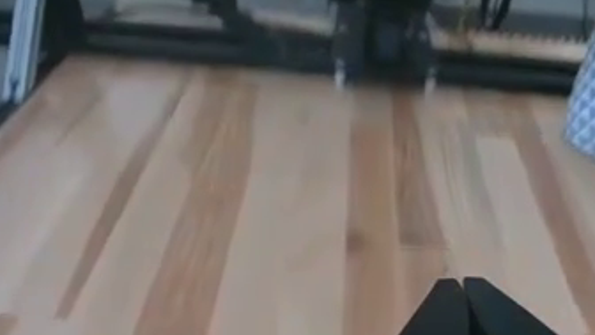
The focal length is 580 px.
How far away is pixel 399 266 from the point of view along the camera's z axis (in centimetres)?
43.2

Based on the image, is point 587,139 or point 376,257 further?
point 587,139

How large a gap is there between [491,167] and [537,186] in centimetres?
4.9

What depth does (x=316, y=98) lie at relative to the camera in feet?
2.117

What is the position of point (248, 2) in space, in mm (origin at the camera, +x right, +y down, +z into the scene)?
(-69, -249, 916)

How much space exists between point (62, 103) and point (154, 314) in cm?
30.3

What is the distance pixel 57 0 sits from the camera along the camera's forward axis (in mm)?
671

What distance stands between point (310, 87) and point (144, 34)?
0.668ft

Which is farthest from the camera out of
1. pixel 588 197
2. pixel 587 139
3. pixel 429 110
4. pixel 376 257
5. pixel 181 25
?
pixel 181 25

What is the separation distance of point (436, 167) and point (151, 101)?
0.982ft

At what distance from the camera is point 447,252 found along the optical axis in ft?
1.459

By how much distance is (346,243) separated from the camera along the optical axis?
45.4 centimetres

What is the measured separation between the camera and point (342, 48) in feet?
2.234

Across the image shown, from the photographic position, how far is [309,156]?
1.814ft

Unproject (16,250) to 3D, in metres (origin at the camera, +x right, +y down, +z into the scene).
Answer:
(-0.196, 0.060, 0.446)

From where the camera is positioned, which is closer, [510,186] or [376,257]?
[376,257]

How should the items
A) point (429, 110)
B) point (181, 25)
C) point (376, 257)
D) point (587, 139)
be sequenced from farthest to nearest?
point (181, 25)
point (429, 110)
point (587, 139)
point (376, 257)

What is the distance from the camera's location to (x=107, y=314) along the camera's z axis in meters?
0.397

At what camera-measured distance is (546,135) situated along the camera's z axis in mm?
596

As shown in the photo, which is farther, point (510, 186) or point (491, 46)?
point (491, 46)

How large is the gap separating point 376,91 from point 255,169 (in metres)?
0.205

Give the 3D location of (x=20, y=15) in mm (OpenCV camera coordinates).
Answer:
(-267, -148, 628)

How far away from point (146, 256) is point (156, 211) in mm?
51
